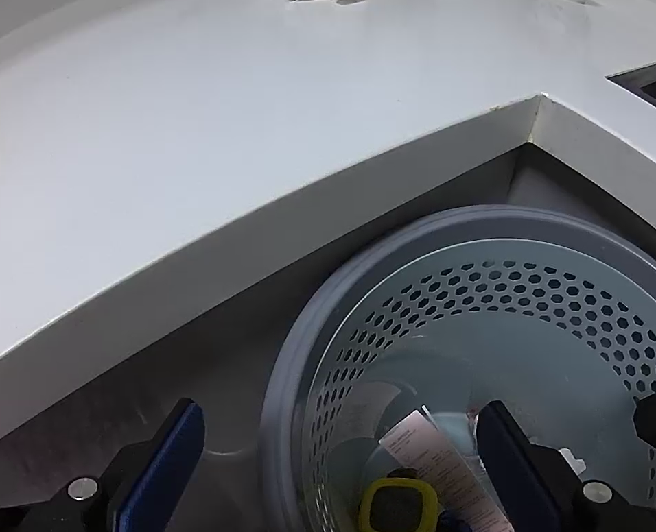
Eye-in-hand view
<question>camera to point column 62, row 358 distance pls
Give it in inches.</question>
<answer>Close to 5.0 inches.</answer>
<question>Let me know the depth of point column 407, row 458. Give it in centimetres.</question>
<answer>Somewhere near 35.0 centimetres.</answer>
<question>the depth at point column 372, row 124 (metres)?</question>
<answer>I'd say 0.182 metres.</answer>
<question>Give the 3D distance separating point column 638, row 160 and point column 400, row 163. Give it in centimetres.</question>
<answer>That's roughly 13.9 centimetres.</answer>
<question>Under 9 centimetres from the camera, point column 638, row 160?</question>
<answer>No.</answer>
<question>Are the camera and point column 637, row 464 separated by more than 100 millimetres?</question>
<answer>Yes.</answer>
